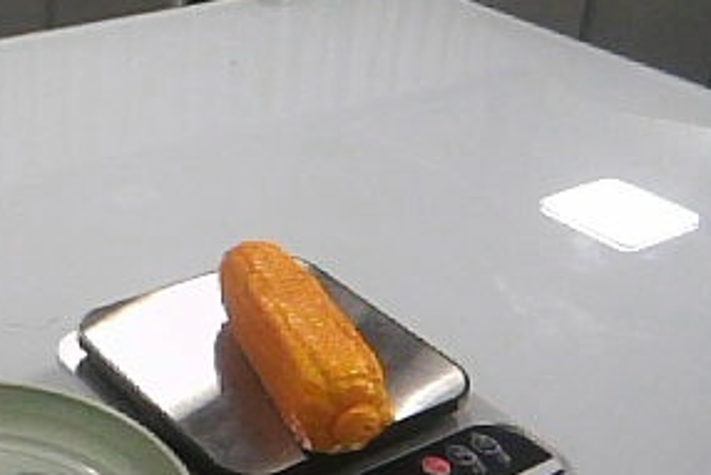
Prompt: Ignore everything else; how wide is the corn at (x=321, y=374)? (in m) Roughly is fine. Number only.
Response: 0.04

